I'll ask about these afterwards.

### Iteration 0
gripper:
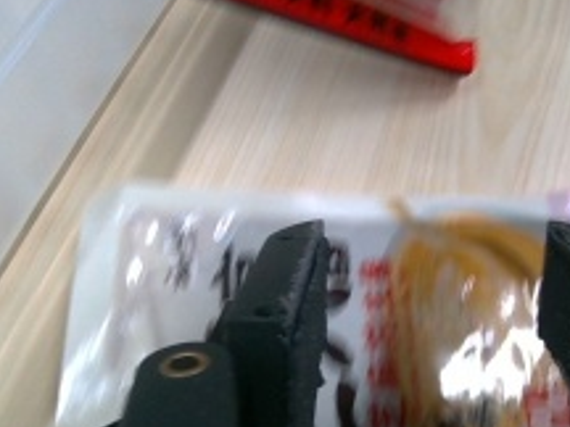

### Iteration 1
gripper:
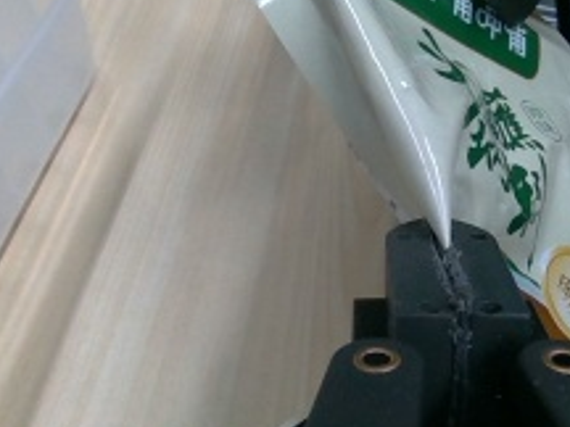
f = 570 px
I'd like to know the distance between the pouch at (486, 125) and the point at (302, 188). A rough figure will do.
Approx. 0.11 m
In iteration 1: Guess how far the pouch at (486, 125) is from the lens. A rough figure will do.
Approx. 0.13 m
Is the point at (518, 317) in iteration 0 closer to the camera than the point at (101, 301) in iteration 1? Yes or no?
Yes
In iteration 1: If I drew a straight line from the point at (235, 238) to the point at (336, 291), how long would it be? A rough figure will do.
Approx. 0.04 m
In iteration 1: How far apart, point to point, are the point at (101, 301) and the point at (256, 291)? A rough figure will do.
Approx. 0.05 m
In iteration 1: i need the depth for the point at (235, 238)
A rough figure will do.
Approx. 0.21 m
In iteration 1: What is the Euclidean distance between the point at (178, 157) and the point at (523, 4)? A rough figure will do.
Approx. 0.14 m
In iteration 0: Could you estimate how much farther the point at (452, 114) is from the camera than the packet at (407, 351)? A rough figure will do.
Approx. 0.05 m
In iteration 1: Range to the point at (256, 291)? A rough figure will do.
Approx. 0.20 m
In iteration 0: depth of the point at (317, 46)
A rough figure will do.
Approx. 0.20 m
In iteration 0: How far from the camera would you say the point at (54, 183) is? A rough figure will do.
Approx. 0.18 m
